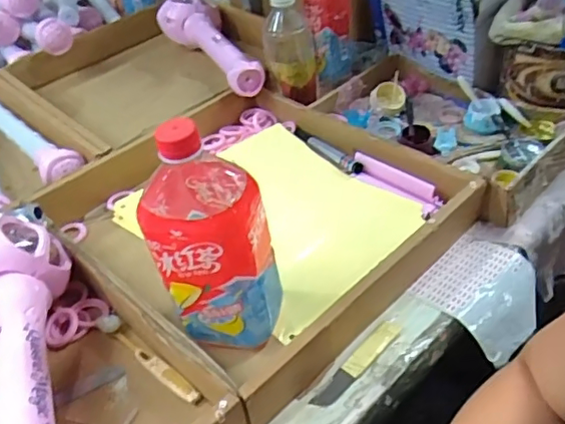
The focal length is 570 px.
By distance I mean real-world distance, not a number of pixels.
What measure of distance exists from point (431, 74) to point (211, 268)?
0.517 metres

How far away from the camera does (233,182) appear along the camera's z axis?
48.0cm

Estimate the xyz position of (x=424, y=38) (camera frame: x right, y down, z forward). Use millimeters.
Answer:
(195, -238, 785)

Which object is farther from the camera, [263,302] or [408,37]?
[408,37]

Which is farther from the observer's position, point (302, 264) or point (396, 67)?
point (396, 67)

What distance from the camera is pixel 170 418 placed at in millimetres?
480

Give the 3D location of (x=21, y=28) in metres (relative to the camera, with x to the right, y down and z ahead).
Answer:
(-0.451, -0.317, 1.017)

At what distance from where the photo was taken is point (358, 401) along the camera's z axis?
0.483 meters

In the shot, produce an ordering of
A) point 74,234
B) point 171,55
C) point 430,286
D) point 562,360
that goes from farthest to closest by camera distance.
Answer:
1. point 171,55
2. point 74,234
3. point 430,286
4. point 562,360

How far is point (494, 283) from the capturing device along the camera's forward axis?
1.830 feet

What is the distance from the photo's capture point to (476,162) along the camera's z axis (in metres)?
0.699

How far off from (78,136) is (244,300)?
0.388m

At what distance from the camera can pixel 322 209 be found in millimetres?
649

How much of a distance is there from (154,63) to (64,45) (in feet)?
0.457

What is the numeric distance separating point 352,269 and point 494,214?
0.556 feet

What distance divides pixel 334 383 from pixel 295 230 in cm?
19.1

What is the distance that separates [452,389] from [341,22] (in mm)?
486

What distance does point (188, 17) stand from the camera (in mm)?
942

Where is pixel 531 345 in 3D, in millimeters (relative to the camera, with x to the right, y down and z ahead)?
(182, 97, 412)

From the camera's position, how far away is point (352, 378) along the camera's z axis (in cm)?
49.7

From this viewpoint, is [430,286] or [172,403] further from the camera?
[430,286]

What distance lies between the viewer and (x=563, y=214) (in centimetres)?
63.6

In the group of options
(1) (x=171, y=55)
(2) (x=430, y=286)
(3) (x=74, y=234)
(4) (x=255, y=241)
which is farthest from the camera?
(1) (x=171, y=55)
